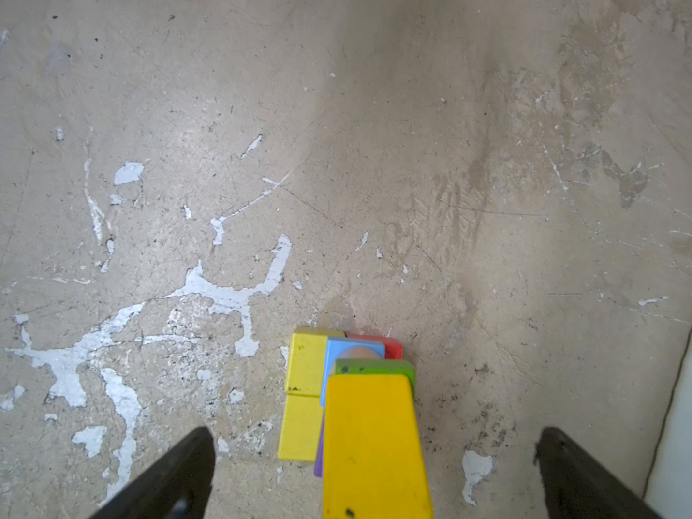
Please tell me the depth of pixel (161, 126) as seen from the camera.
The distance between the lens and pixel (161, 126) is 8 inches.
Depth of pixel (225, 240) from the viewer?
Relative to the camera, pixel (225, 240) sits at a depth of 8 inches.
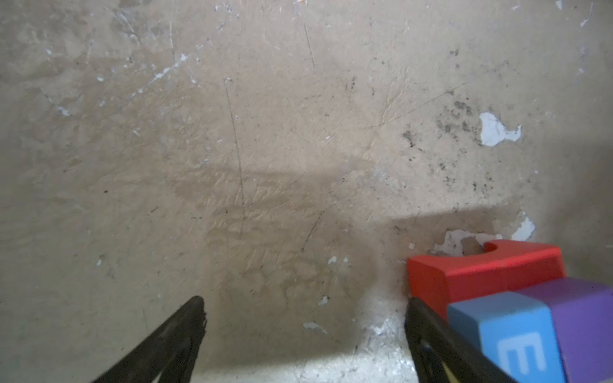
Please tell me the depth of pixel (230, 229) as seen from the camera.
The distance between the lens and pixel (230, 229) is 4 inches.
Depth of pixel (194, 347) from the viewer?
Relative to the camera, pixel (194, 347) sits at a depth of 3 inches.
